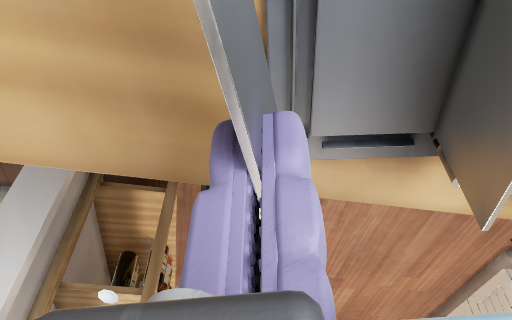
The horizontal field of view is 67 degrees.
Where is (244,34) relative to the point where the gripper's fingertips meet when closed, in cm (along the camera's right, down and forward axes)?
(-0.3, -2.6, -1.6)

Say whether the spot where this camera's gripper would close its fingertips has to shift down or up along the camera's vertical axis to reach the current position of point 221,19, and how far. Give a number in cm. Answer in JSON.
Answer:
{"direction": "up", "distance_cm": 2.0}

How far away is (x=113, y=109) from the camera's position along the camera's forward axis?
215 millimetres

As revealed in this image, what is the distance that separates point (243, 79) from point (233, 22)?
1.3 centimetres

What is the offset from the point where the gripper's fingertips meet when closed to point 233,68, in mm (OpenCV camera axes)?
(-5, -11, -38)

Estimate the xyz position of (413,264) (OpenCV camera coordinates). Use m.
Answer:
(0.779, 0.517, 1.910)

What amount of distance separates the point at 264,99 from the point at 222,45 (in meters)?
0.055

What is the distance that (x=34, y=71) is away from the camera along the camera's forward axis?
19.9 cm

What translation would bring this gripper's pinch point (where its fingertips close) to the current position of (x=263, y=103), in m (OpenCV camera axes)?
(0.002, -0.010, 0.005)

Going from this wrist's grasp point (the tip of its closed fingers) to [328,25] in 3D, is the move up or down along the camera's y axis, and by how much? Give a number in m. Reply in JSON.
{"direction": "up", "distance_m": 0.052}

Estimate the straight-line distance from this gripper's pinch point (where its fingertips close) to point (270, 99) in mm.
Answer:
33

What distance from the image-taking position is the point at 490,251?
5.974 ft

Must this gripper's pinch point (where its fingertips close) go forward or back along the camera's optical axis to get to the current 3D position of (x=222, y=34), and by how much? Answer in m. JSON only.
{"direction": "back", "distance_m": 0.045}

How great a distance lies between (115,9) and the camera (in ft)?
0.576

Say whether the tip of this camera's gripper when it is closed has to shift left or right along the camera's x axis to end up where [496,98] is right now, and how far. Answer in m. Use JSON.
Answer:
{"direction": "right", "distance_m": 0.095}

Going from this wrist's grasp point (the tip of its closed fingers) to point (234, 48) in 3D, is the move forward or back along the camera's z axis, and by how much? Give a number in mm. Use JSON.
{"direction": "back", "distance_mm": 34}

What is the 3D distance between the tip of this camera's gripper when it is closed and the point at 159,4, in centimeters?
9.4

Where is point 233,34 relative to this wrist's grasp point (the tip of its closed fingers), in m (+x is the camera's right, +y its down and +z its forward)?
(-0.005, -0.020, -0.033)

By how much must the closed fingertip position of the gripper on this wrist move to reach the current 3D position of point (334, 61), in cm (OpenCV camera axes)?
(3.7, -3.9, 6.4)
